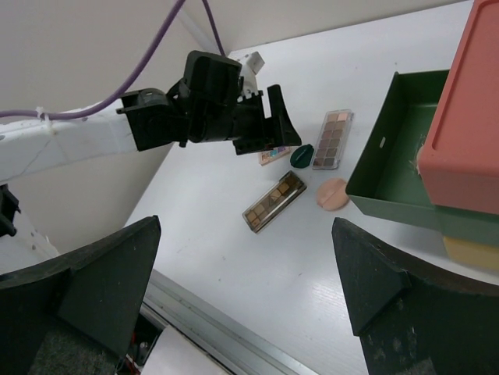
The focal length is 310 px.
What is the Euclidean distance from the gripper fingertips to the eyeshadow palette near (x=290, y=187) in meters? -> From the fingertips, the distance to the eyeshadow palette near (x=290, y=187) comes to 0.426 m.
